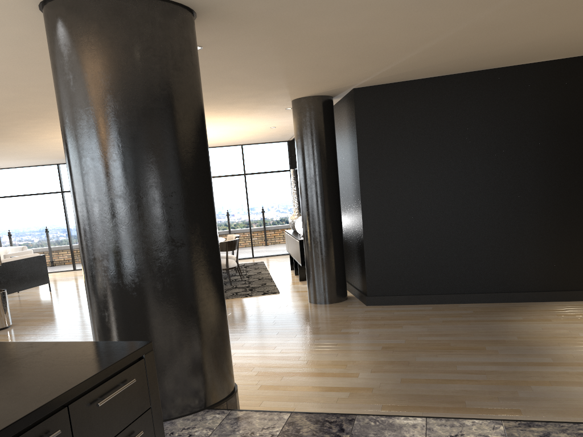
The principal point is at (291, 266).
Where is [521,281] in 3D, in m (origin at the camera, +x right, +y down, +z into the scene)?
(2.75, 0.18, 6.01)

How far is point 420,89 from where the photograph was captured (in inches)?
234

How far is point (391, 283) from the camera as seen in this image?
21.1 ft

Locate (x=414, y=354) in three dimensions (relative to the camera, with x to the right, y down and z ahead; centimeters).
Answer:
(112, 80, 457)

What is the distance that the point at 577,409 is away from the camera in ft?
10.7

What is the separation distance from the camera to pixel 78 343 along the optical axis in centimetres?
192

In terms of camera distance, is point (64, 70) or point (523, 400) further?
point (523, 400)

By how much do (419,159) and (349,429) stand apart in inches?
162

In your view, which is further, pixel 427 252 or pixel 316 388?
pixel 427 252

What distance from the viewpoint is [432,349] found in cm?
468

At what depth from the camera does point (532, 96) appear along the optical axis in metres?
5.65

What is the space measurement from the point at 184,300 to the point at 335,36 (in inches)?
95.1

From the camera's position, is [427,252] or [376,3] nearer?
[376,3]

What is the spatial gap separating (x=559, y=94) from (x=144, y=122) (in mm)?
4777

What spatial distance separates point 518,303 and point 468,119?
7.40ft

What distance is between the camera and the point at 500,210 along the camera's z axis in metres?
5.94

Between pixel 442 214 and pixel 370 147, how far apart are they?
1205 mm

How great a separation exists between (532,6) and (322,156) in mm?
3220

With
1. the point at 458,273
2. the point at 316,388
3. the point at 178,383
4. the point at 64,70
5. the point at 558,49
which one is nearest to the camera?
the point at 64,70

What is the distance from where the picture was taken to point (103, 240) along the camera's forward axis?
2.95 metres

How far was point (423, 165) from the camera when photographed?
6082 millimetres

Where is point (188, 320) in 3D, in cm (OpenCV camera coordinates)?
(-65, 34, 316)

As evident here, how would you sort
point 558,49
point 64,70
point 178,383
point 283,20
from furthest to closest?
point 558,49 > point 283,20 > point 178,383 > point 64,70
